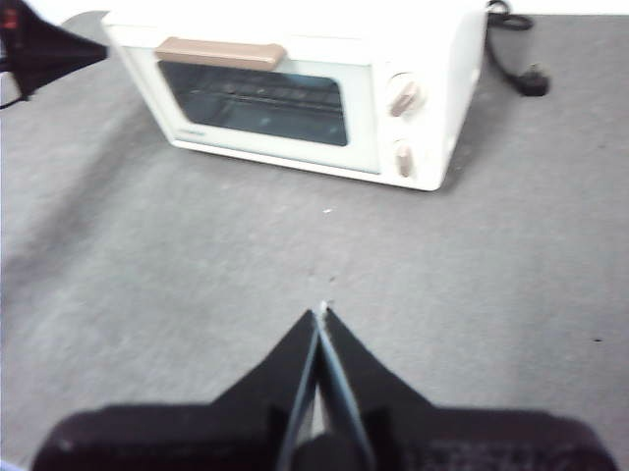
the spot at (484, 320) distance from lens ... 41.7 cm
the oven @ (295, 89) distance from lens ... 44.8 cm
the spot at (254, 383) distance from lens ... 8.6 cm
the spot at (354, 368) distance from lens ... 9.2 cm
the spot at (513, 285) distance from lens ... 43.3 cm
the spot at (217, 339) distance from lens ... 45.0 cm
the spot at (577, 379)/the spot at (92, 272) closer to camera ... the spot at (577, 379)
direct distance the oven @ (295, 89)–the spot at (254, 383) ... 40.3 cm
